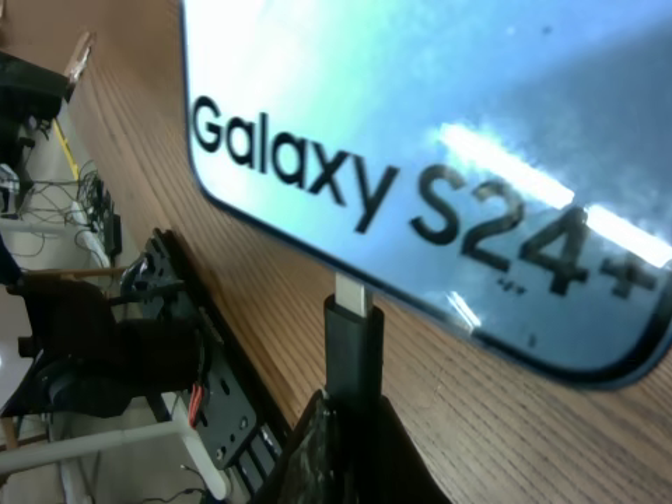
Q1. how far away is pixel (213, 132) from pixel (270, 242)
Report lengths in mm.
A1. 334 mm.

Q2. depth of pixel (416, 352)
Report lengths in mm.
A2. 300 mm.

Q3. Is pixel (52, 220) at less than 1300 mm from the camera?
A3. Nope.

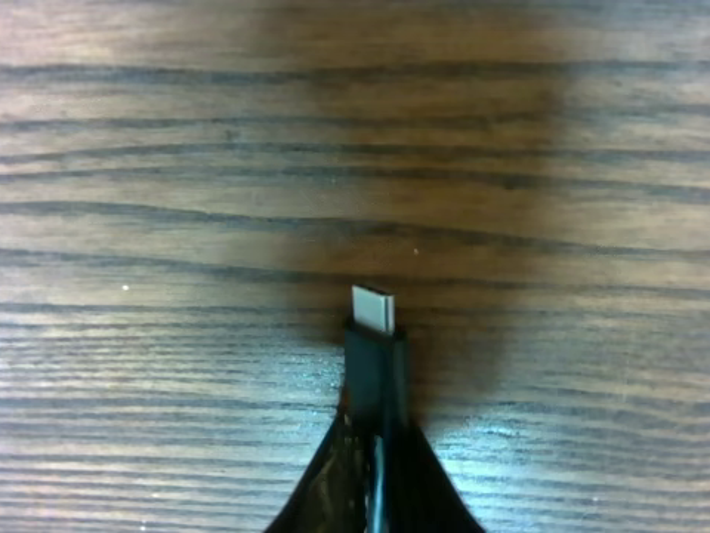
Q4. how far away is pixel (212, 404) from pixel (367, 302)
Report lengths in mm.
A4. 41 mm.

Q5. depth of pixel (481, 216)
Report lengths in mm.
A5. 78 mm.

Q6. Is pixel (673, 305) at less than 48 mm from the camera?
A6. Nope.

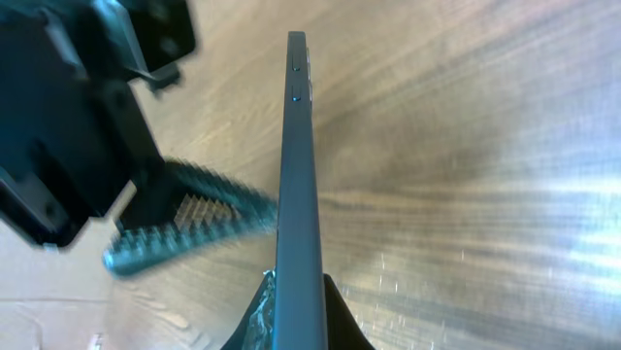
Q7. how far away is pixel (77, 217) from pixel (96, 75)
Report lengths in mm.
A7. 70 mm.

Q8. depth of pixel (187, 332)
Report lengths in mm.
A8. 406 mm.

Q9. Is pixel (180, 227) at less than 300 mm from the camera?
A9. Yep.

